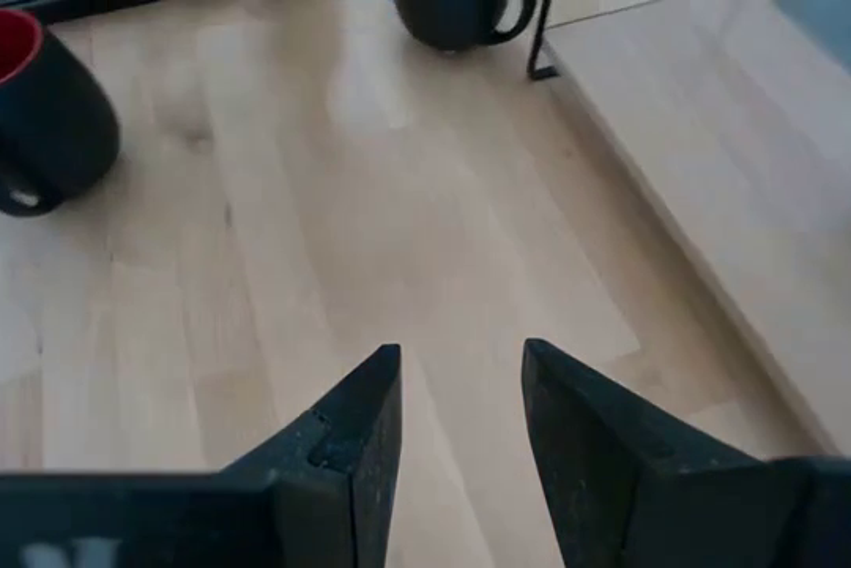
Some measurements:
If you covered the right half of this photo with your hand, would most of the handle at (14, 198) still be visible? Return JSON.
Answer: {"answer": "yes"}
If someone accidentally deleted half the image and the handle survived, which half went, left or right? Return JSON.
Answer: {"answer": "right"}
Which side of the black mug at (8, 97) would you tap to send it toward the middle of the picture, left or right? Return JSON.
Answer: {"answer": "left"}
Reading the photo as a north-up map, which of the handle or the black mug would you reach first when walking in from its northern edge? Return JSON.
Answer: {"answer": "the black mug"}
